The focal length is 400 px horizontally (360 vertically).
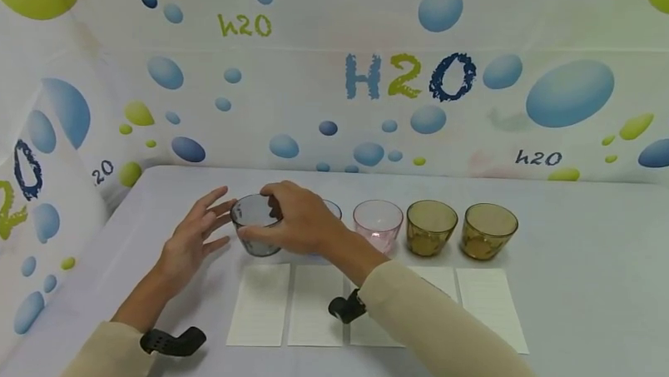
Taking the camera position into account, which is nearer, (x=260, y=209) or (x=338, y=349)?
(x=338, y=349)

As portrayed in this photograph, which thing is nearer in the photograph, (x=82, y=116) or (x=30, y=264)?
(x=30, y=264)

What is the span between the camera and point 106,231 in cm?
64.5

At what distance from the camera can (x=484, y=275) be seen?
1.902 feet

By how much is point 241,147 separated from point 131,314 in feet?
1.307

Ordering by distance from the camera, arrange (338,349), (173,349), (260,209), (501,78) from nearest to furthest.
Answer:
1. (173,349)
2. (338,349)
3. (260,209)
4. (501,78)

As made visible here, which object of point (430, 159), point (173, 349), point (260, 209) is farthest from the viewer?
point (430, 159)

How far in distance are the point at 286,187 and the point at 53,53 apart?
0.408 metres

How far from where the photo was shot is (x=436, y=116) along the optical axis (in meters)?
0.679

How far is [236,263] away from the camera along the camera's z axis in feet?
1.958

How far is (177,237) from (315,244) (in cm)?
16.4

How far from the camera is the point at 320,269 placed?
0.587 metres

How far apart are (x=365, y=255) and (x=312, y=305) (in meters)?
0.134

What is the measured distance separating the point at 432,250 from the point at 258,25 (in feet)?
1.469

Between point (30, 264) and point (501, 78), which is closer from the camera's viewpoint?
point (30, 264)

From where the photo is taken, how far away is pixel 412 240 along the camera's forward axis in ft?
1.963

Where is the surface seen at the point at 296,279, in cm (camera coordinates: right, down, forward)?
(-5.5, 14.7, 57.3)

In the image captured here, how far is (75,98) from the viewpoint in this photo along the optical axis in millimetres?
642

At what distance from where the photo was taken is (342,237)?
1.529 ft

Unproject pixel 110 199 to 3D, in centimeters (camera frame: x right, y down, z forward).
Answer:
(-43.0, 2.3, 75.8)

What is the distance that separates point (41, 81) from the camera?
0.545 m

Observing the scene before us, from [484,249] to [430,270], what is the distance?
3.32 inches

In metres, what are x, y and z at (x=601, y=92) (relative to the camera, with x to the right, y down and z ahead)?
(0.421, -0.167, 0.640)
